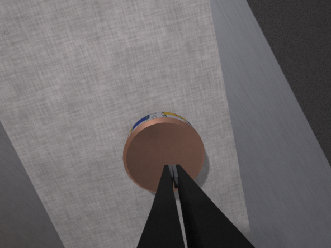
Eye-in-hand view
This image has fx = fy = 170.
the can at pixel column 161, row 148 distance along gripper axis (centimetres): 4.7
